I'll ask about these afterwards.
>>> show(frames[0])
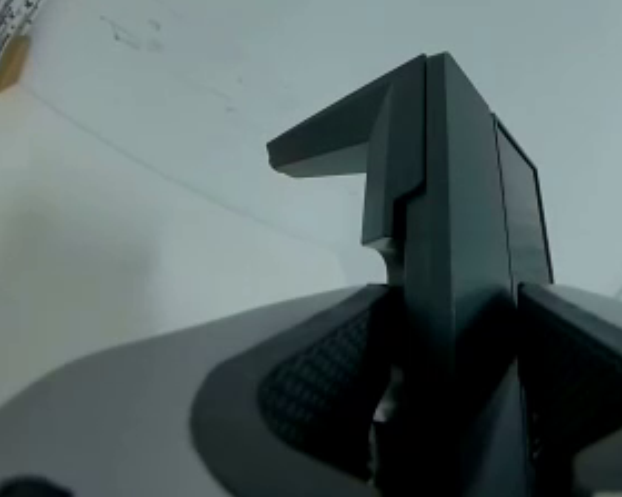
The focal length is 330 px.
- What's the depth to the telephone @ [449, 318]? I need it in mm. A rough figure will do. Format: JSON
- {"value_mm": 98}
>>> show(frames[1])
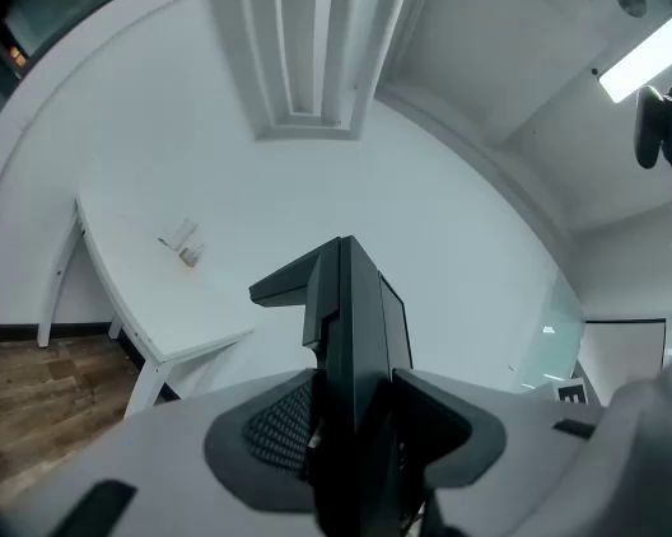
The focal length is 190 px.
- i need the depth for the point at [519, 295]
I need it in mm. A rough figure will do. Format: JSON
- {"value_mm": 1006}
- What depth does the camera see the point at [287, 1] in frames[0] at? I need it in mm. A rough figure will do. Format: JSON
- {"value_mm": 326}
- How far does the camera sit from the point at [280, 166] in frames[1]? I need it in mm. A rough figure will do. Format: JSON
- {"value_mm": 1047}
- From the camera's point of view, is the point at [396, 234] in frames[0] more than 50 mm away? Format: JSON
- {"value": true}
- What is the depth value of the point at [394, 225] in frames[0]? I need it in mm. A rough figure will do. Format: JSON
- {"value_mm": 111}
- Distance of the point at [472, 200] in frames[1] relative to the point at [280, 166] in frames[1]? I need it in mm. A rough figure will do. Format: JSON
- {"value_mm": 1281}
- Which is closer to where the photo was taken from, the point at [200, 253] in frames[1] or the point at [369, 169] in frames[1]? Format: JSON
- {"value": "point at [200, 253] in frames[1]"}
